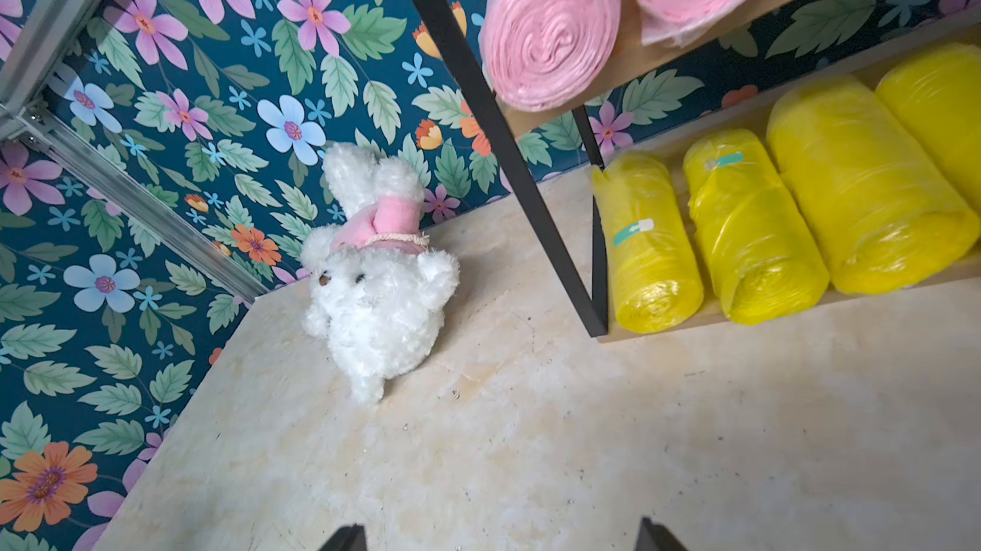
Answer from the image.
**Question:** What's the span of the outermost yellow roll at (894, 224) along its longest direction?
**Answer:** My estimate is 0.132 metres.

